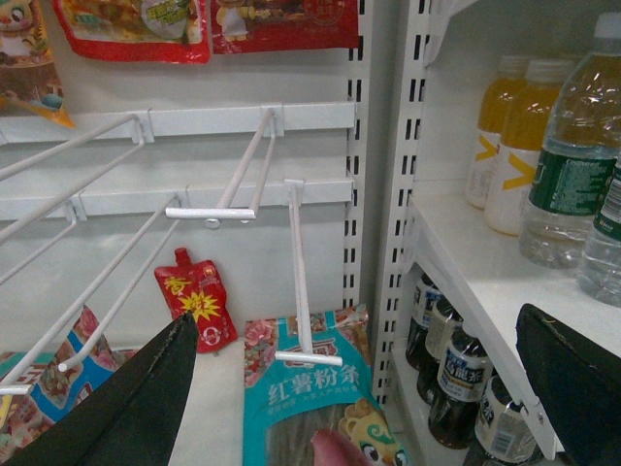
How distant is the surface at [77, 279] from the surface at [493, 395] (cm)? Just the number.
57.3
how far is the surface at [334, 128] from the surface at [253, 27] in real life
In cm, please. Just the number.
15.6
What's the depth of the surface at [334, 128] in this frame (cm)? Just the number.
50.1
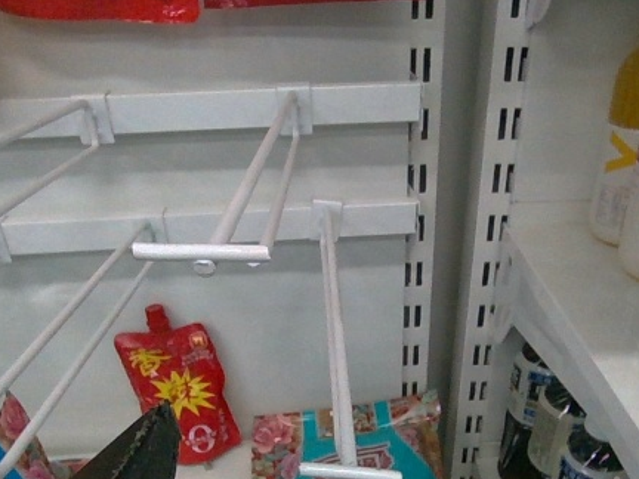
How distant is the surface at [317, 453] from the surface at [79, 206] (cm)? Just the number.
32.0
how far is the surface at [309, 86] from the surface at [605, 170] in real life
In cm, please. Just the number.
25.3
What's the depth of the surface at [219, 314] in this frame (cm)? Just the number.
58.1
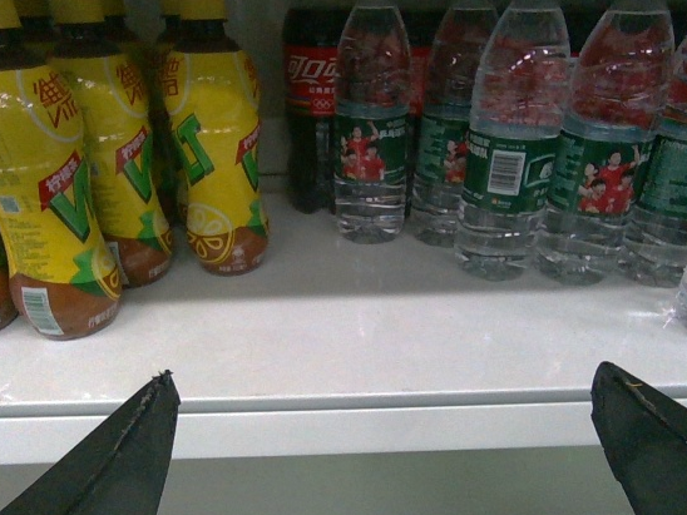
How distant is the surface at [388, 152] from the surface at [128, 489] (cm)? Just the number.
37.5
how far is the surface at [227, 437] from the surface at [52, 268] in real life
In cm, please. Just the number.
14.9
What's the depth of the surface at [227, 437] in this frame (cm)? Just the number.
28.4
